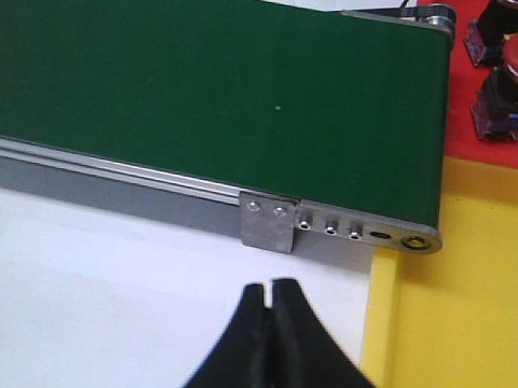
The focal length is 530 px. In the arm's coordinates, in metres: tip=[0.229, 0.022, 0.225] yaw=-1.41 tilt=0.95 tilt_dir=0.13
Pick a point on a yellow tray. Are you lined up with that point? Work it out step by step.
Yellow tray: pixel (507, 342)
Where the gripper would land if lowered straight down: below the image
Gap right in the image ≈ 0.144 m
Gap up in the image ≈ 0.058 m
Image right, in the arm's axes = (cos(yaw), sin(yaw)) = (cos(-1.41), sin(-1.41)) = (0.160, -0.987)
Image up, in the arm's axes = (-sin(yaw), cos(yaw)) = (0.987, 0.160)
Move = gap right · image right + gap up · image up = 0.144 · (0.160, -0.987) + 0.058 · (0.987, 0.160) = (0.080, -0.133) m
Goal = tip + move = (0.229, 0.022) + (0.080, -0.133) = (0.309, -0.111) m
Distance to move = √(0.080² + (-0.133)²) = 0.155 m
Lined up (within 0.02 m)? 0.155 ≥ 0.02, so no
